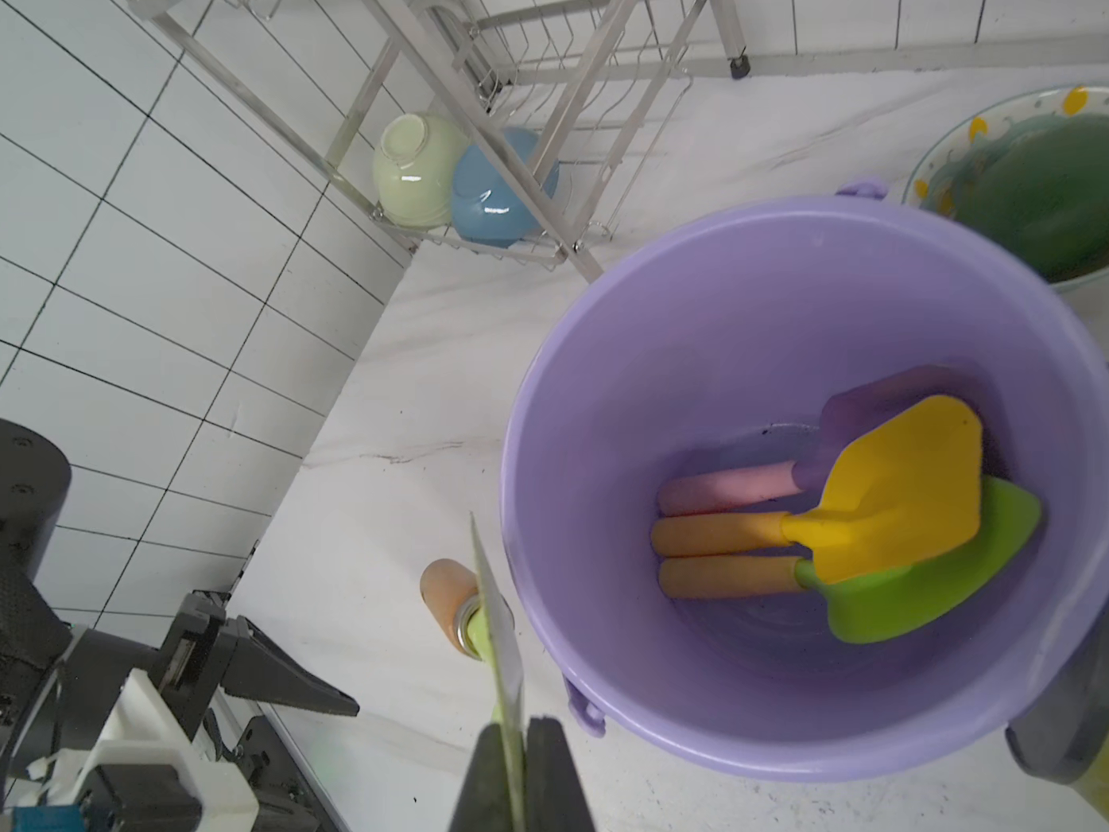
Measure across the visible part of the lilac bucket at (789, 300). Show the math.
Real size ≈ 19.7 cm
Edges: (820, 197), (820, 779)
Size in pixels = 779 − 197 = 582 px
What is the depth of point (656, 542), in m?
0.363
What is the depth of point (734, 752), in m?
0.175
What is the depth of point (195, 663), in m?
0.221
